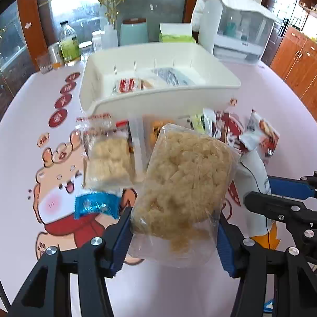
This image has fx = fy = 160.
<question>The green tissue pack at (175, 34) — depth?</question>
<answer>47.0 cm</answer>
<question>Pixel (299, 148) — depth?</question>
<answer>30.8 cm</answer>
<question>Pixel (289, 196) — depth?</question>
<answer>11.5 cm</answer>
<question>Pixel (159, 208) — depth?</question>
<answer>9.6 cm</answer>
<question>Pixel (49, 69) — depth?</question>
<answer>47.7 cm</answer>
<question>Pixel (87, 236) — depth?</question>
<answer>20.7 cm</answer>
